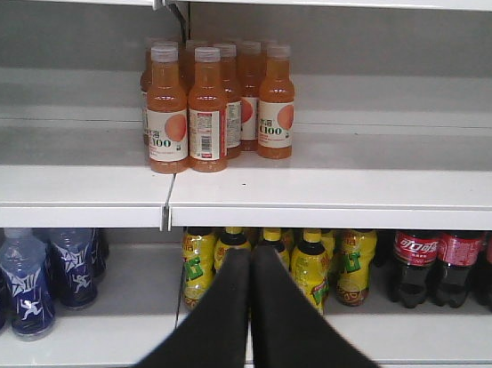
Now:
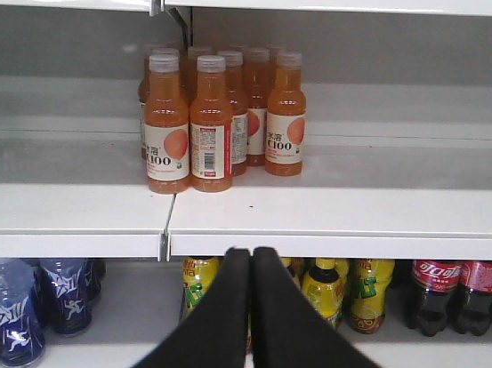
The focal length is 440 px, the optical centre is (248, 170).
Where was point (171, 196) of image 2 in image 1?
[171, 175]
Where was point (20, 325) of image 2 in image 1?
[32, 295]
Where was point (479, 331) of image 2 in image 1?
[457, 303]
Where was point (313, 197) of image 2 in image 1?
[301, 177]
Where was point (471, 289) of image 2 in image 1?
[449, 264]
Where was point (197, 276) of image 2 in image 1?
[196, 251]
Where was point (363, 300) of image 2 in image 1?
[348, 274]
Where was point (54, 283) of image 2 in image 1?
[63, 258]
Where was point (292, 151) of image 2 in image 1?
[282, 136]
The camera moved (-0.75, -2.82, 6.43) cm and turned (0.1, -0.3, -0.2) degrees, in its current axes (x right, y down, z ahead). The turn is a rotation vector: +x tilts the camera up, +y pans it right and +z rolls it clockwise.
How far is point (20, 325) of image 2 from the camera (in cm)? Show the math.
In image 1: (32, 295)
Lens distortion: small
Corrected for the turn = (32, 295) rotated by (-0.1, 0.3, 0.2) degrees = (34, 295)
Parallax in y = 295 - 325 = -30 px
Pixels from centre = 295 - 170 = 125 px
Depth = (focal length · move down - pixels from centre · move ahead) / parallax = (440 · (-2.82) - 125 · 6.43) / (-30) = (-1240.8 - 803.75) / (-30) = -2044.55 / (-30) = 68.2 cm
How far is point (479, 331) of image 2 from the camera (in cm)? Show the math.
In image 1: (457, 303)
Lens distortion: small
Corrected for the turn = (457, 303) rotated by (-0.1, 0.3, 0.2) degrees = (459, 305)
Parallax in y = 305 - 331 = -26 px
Pixels from centre = 305 - 170 = 135 px
Depth = (focal length · move down - pixels from centre · move ahead) / parallax = (440 · (-2.82) - 135 · 6.43) / (-26) = (-1240.8 - 868.05) / (-26) = -2108.85 / (-26) = 81.1 cm
